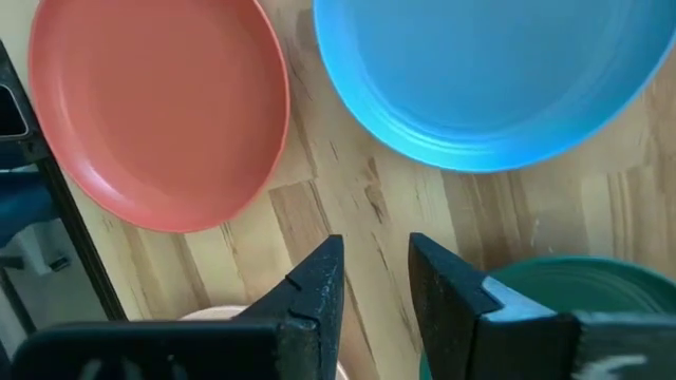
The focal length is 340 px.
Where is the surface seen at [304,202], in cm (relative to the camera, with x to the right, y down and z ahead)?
(-3.2, 0.8, 27.0)

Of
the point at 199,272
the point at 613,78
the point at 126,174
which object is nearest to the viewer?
the point at 613,78

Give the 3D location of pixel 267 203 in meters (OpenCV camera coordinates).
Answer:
(-0.062, 0.009, 0.275)

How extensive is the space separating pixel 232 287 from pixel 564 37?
12.18 inches

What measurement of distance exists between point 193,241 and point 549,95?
293 mm

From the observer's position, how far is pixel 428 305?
0.277 ft

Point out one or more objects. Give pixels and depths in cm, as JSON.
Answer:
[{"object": "orange plate", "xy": [160, 106], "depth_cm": 26.3}, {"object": "green plate", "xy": [570, 296], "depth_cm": 25.1}]

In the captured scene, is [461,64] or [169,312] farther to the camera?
[169,312]

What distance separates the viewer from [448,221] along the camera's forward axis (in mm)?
255

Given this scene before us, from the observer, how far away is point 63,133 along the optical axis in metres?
0.262

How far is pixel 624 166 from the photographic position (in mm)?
227

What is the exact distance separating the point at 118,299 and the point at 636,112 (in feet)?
1.463

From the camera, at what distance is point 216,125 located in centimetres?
26.0

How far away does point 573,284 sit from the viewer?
0.803 feet

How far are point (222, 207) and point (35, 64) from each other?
16.8 cm

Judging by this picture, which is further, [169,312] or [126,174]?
[169,312]

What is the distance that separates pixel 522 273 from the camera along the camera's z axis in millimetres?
240

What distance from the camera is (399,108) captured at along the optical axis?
0.771 ft
